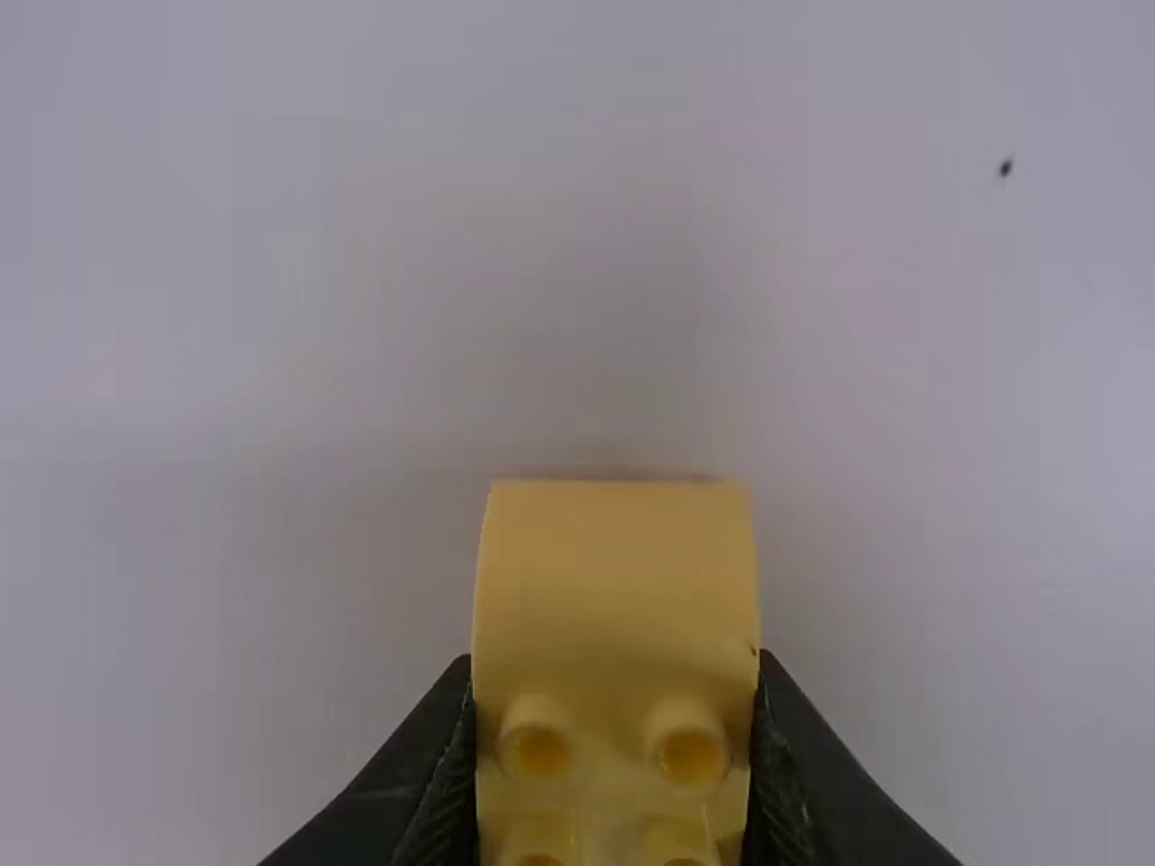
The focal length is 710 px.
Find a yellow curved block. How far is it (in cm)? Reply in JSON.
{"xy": [616, 605], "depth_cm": 8.0}
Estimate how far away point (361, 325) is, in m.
0.097
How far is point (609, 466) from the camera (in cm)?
9.9
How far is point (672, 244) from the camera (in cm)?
9.4
